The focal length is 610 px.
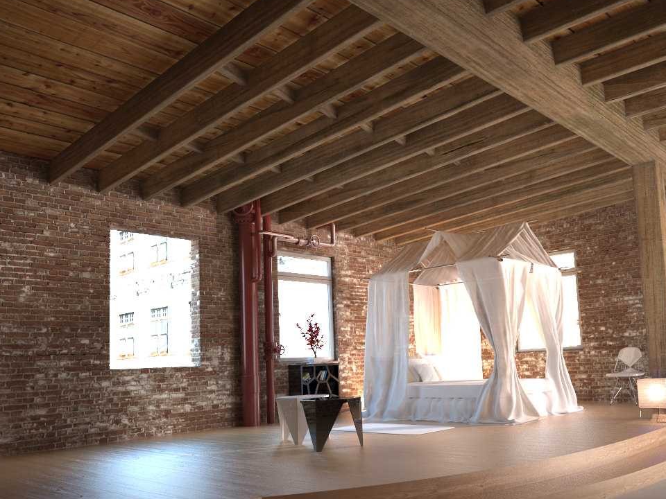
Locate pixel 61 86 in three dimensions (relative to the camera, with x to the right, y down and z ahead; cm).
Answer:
(-249, -148, 586)

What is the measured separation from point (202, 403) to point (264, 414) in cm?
110

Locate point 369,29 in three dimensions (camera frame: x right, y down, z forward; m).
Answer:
(0.27, -1.67, 4.80)

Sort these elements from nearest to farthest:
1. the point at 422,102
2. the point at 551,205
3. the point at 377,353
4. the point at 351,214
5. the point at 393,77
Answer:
the point at 393,77 → the point at 422,102 → the point at 377,353 → the point at 351,214 → the point at 551,205

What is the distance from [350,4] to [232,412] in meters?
5.89

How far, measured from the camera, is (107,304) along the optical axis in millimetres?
7681

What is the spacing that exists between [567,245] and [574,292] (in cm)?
84

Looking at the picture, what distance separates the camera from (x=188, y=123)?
6.48 meters

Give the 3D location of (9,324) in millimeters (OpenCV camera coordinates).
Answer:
(-3569, 830, 6868)

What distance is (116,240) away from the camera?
112 feet

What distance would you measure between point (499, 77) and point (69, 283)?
536 cm

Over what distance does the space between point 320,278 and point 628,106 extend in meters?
5.48

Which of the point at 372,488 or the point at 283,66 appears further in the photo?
the point at 283,66

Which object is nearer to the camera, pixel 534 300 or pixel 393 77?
pixel 393 77

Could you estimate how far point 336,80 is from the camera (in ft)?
19.1

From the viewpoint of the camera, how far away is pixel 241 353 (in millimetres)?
8815

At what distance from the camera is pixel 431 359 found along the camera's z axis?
983 centimetres

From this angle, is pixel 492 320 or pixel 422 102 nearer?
pixel 422 102

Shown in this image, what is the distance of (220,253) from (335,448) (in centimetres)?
403

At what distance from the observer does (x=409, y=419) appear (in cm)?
846

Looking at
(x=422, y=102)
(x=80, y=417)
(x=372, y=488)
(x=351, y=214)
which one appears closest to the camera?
(x=372, y=488)

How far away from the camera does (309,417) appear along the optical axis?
5870 millimetres

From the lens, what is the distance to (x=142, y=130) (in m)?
6.71
